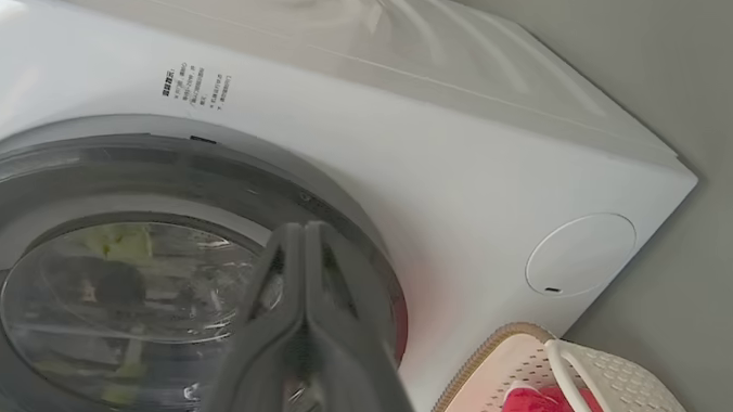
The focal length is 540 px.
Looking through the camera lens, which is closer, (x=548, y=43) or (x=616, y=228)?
(x=616, y=228)

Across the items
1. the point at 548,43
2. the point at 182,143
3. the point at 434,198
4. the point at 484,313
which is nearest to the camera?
the point at 182,143

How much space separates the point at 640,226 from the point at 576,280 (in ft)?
0.246

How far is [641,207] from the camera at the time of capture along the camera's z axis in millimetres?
481

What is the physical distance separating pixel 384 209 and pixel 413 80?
0.108 meters

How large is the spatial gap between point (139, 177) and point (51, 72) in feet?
0.316

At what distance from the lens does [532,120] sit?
438mm

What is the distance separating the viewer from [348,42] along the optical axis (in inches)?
16.88

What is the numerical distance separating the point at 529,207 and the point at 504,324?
0.116 meters

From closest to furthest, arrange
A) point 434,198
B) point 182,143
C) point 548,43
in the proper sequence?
point 182,143
point 434,198
point 548,43

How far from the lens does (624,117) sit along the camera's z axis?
53.4cm

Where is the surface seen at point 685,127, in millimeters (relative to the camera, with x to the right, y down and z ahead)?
(287, -72, 513)

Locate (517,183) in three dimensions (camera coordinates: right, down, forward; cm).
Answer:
(12.0, -1.9, 44.7)

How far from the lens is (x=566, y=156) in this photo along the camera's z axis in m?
0.435

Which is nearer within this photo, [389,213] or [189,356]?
[389,213]

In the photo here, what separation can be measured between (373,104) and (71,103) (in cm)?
21.9

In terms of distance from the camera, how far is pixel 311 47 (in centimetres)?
39.5

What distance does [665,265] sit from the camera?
51.2 centimetres

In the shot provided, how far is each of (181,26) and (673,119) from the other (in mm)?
452

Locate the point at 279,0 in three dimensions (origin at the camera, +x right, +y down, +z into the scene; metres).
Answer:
(-0.075, -0.182, 0.449)

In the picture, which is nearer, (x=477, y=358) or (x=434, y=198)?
(x=434, y=198)

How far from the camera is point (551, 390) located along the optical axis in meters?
0.518

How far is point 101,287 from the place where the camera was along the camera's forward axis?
491 millimetres
